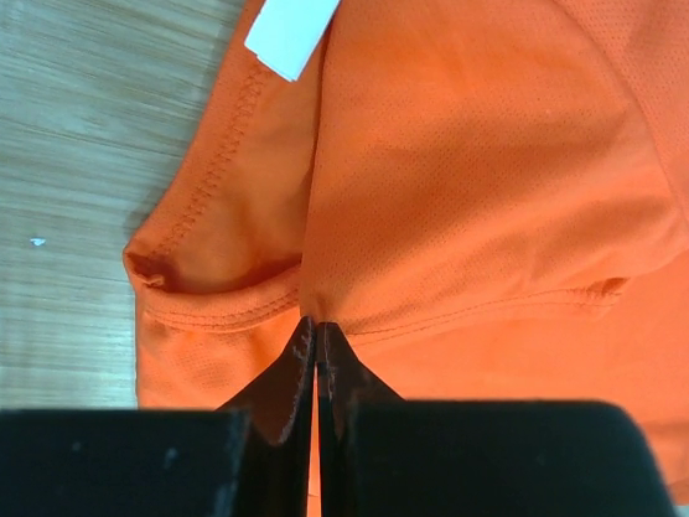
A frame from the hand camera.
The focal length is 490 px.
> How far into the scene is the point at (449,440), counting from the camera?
3.3 centimeters
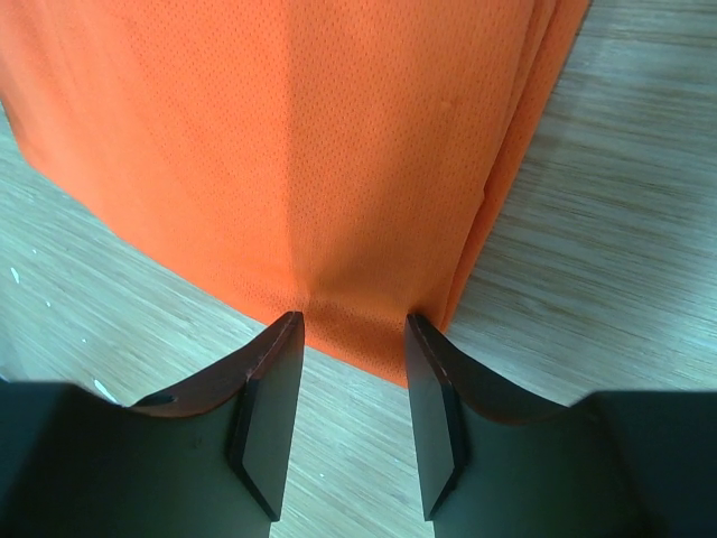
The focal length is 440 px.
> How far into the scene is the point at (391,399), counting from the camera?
17.8 centimeters
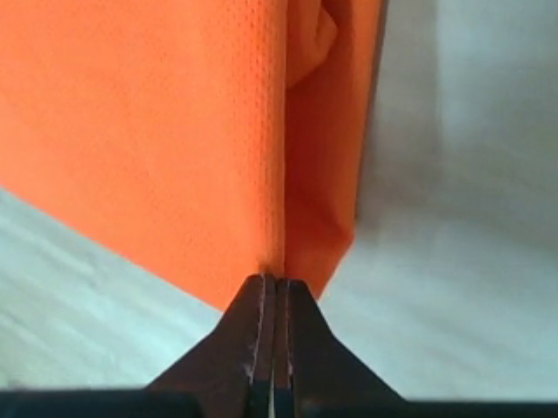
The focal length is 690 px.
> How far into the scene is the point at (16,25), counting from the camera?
19.9 centimeters
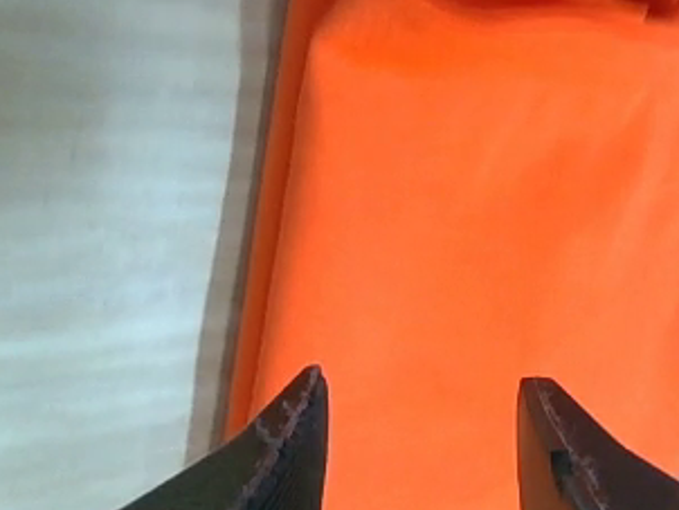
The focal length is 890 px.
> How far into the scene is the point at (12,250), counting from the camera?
19.2 centimeters
